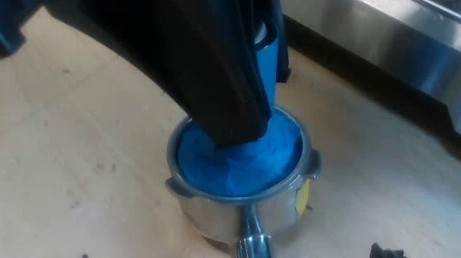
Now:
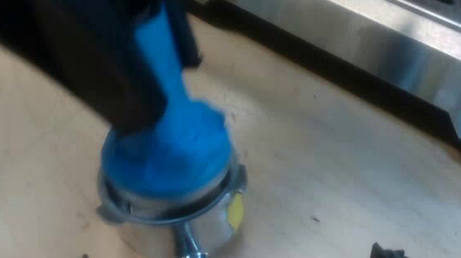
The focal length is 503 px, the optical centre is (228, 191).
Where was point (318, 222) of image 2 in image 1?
[311, 209]
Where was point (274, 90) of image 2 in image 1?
hidden
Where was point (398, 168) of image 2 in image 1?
[393, 159]
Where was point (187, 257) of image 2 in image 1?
moved
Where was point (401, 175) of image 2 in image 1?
[395, 166]
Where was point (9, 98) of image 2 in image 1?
[1, 71]
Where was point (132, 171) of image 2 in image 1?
moved
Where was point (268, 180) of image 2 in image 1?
hidden
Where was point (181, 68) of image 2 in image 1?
moved
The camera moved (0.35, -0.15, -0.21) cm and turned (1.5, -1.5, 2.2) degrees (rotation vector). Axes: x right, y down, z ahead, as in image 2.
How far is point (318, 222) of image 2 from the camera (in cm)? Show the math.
Match in image 1: (311, 209)
Lens distortion: small
Without the rotation = (311, 209) rotated by (-1.5, 1.5, -2.2) degrees = (326, 219)
Parallax in x = 326 - 318 = 8 px, too small to triangulate
Depth by eye ≈ 24.0 cm
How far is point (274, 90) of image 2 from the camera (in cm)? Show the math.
Match in image 1: hidden, so can't triangulate
Depth by eye ≈ 29.4 cm
